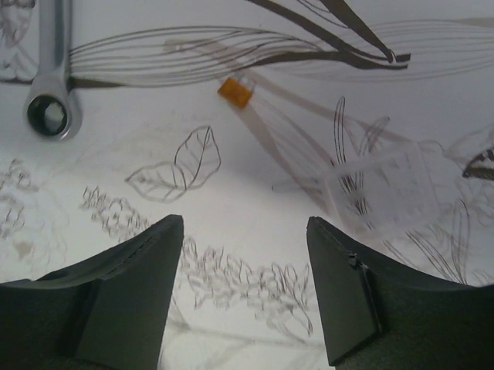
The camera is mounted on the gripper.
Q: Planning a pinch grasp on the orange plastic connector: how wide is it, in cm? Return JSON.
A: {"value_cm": 1.9}
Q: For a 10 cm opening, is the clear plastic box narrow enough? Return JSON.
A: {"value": true}
